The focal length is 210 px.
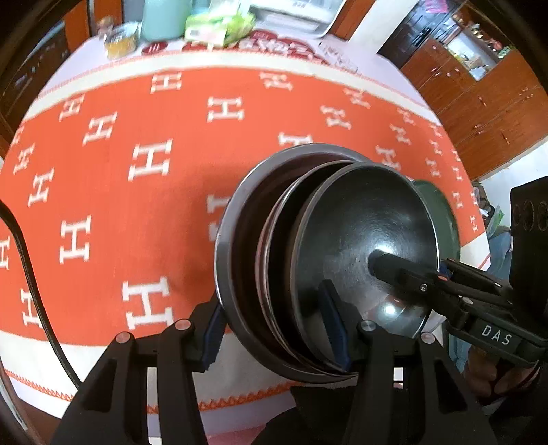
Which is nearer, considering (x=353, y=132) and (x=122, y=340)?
(x=122, y=340)

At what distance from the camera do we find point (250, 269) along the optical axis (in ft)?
0.342

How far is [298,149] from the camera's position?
0.412 feet

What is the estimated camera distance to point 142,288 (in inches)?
6.17

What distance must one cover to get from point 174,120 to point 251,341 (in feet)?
0.812

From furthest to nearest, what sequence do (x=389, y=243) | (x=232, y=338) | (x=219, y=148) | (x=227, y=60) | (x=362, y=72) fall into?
(x=362, y=72) > (x=227, y=60) > (x=219, y=148) > (x=232, y=338) > (x=389, y=243)

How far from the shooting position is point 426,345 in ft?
0.184

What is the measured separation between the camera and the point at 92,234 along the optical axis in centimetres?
15.2

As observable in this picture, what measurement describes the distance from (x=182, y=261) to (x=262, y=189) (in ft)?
0.356

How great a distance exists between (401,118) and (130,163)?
1.763 ft

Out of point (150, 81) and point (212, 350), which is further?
point (150, 81)

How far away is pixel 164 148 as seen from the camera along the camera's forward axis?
0.651ft

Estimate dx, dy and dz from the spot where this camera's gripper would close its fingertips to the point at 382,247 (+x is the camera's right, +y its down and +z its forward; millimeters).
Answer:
(77, -24, 4)

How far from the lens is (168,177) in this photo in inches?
7.54

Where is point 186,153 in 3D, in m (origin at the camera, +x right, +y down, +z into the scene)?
(-0.093, -0.085, 0.204)

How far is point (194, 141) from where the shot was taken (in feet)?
0.691

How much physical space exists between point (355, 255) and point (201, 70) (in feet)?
1.123

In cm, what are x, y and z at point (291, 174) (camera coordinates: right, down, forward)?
(1.1, -3.4, 12.3)

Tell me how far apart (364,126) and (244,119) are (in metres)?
0.212

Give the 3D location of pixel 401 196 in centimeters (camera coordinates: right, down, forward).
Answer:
(8.6, -2.3, 12.1)

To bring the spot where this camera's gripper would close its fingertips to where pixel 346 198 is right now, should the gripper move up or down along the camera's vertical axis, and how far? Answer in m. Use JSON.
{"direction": "up", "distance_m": 0.056}

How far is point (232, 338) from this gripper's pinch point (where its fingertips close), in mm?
79

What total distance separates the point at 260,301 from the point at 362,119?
0.362 metres

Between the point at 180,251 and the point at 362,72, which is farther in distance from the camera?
the point at 362,72

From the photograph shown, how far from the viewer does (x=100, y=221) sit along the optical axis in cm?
15.8

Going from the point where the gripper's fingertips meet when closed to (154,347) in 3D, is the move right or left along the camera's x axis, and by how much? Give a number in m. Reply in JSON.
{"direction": "left", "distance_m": 0.045}

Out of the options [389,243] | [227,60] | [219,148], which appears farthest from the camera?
[227,60]
